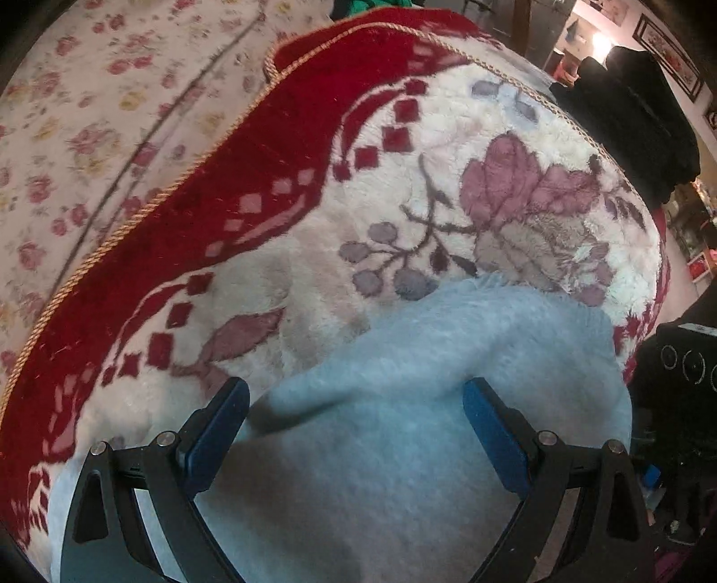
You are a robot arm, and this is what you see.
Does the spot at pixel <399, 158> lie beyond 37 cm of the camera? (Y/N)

N

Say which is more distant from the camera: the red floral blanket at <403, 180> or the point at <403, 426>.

Looks like the red floral blanket.

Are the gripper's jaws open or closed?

They are open.

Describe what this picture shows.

A black two-fingered gripper with blue pads hovers over a light blue-grey fleecy cloth lying on a red and cream floral blanket, with a floral sheet to the left and a cluttered room in the background.

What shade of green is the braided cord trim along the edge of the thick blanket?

It's gold, not green.

